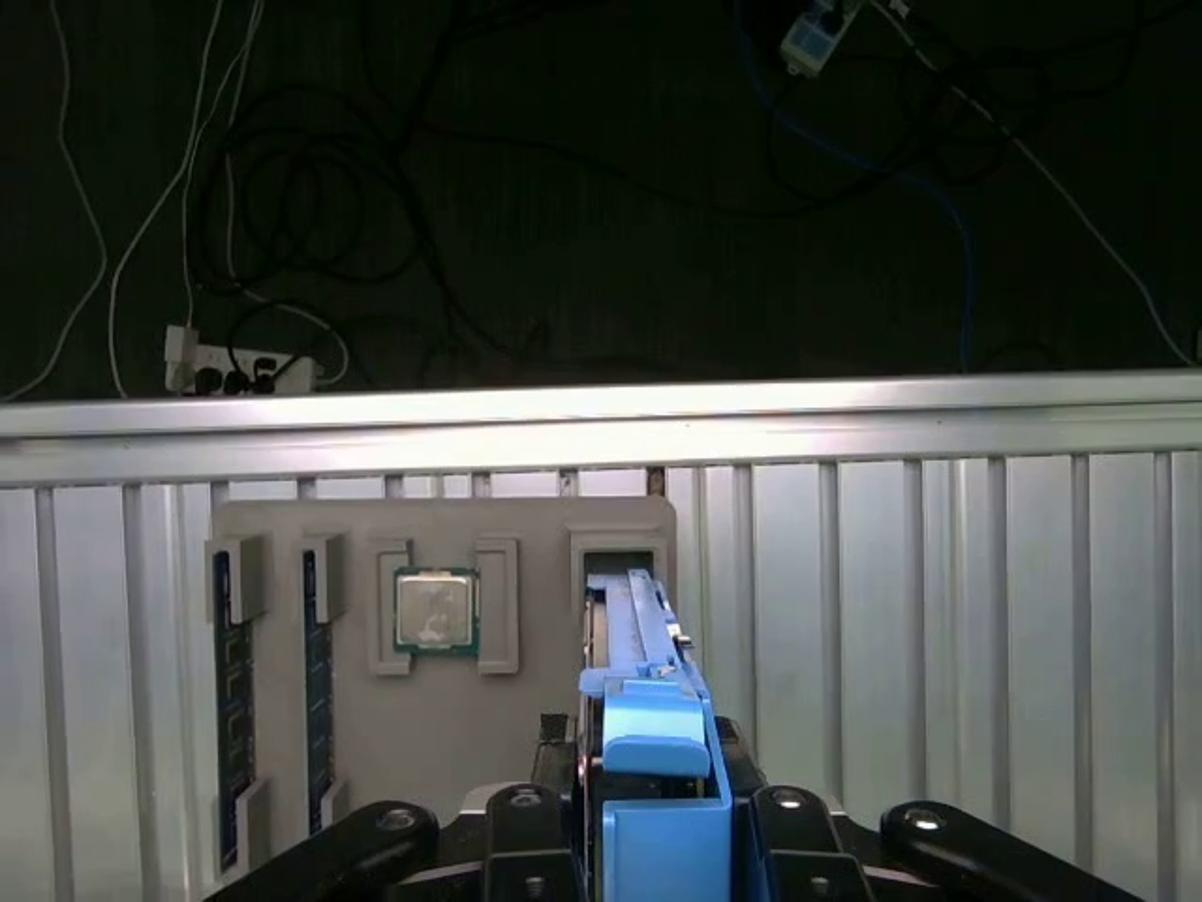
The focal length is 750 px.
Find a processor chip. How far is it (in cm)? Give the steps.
Location: (434, 609)
Endpoints: (393, 611), (477, 611)
Span in the image = 477 - 393 = 84 px
Physical span ≈ 3.6 cm
Depth = focal length · physical span / span in the image = 750 · 3.6 / 84 = 32.1 cm
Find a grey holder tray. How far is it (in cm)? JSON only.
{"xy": [508, 722], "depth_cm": 33.4}
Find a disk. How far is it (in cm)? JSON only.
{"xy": [637, 630], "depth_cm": 19.4}
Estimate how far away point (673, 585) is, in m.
0.34
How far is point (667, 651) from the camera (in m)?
0.18
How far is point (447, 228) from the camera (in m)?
1.16
